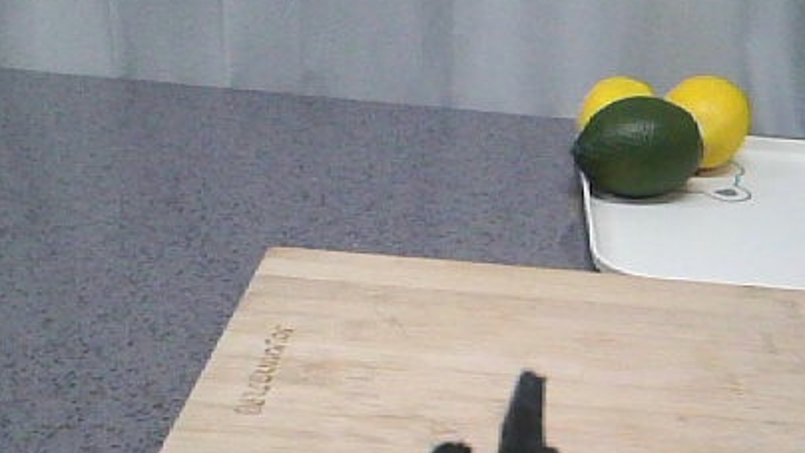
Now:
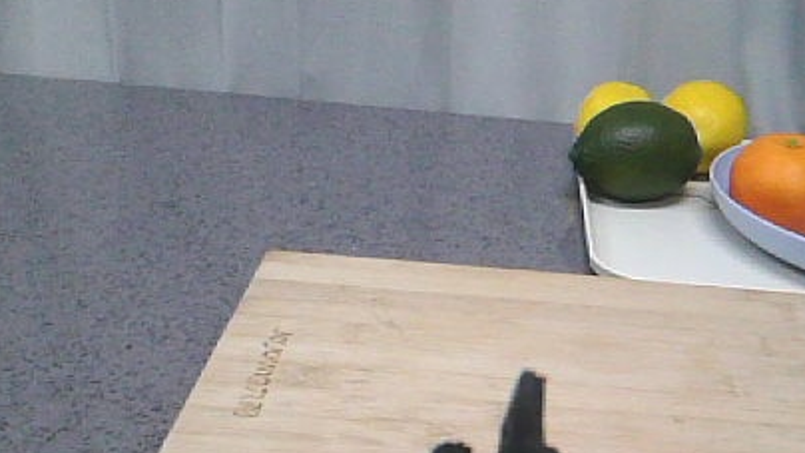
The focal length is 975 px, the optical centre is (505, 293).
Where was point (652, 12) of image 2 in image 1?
[655, 8]
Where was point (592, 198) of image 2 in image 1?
[594, 194]
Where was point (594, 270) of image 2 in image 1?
[597, 266]
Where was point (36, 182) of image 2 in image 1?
[37, 178]
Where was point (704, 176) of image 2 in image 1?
[707, 172]
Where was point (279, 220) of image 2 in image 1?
[281, 216]
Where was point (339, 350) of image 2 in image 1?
[341, 347]
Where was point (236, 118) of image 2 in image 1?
[237, 114]
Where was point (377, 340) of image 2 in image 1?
[379, 337]
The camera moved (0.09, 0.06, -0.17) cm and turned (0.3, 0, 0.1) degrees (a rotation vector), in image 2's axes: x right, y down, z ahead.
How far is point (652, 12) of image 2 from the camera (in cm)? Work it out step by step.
Match in image 1: (655, 8)
Lens distortion: small
Without the rotation = (655, 8) rotated by (-0.3, 0, -0.1) degrees = (654, 13)
Disparity in x = 654 − 652 = 2 px, too small to triangulate
Depth ≈ 79.1 cm
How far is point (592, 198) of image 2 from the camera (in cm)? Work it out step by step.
Match in image 1: (594, 194)
Lens distortion: small
Without the rotation = (594, 194) rotated by (-0.3, 0, -0.1) degrees = (594, 199)
Disparity in x = 594 − 592 = 2 px, too small to triangulate
Depth ≈ 67.4 cm
